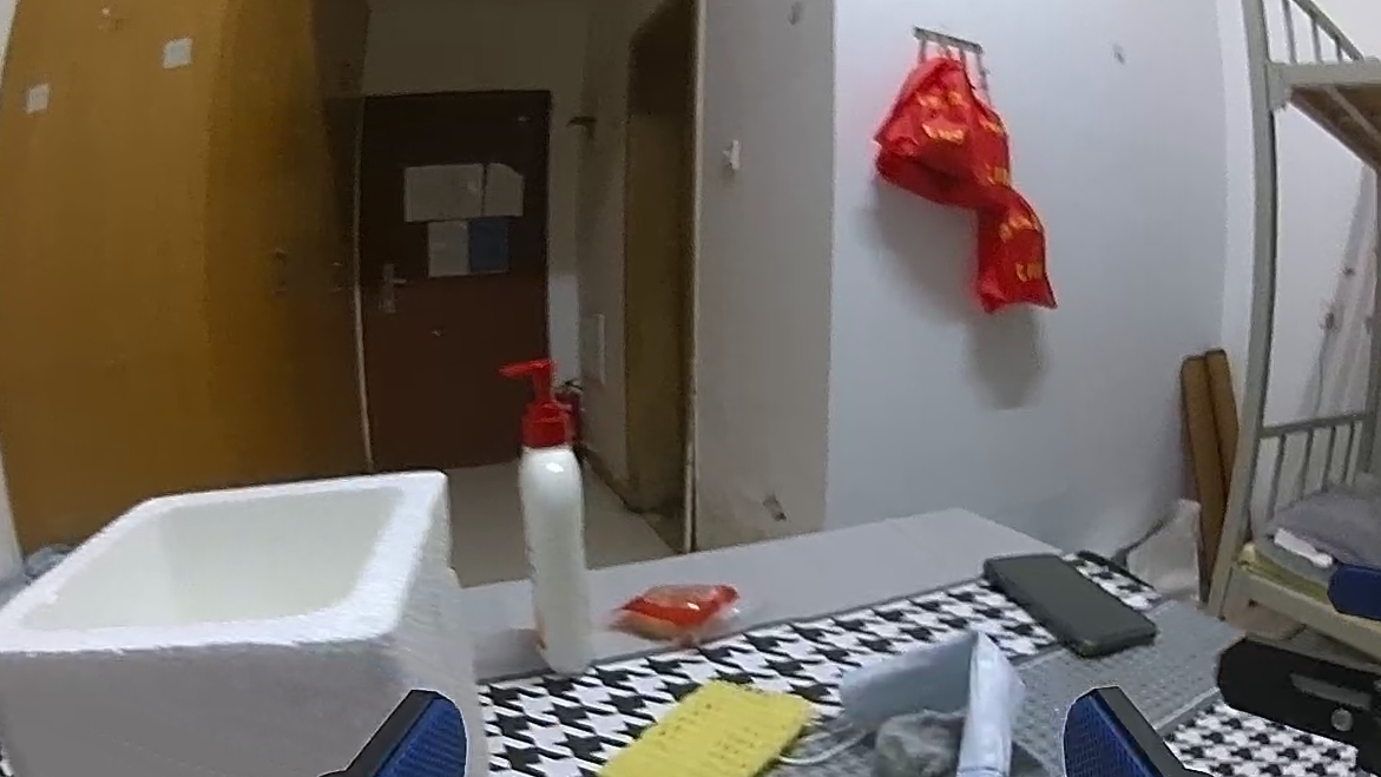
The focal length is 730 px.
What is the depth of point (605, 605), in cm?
55.1
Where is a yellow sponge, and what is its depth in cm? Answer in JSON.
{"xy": [705, 750], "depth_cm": 35.3}
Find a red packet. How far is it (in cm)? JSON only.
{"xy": [676, 612], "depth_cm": 50.0}
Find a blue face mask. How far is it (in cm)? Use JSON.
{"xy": [982, 724], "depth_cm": 30.8}
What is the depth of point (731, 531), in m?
2.133
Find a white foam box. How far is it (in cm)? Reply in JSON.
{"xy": [263, 689], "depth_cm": 15.7}
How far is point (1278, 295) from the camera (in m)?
1.889
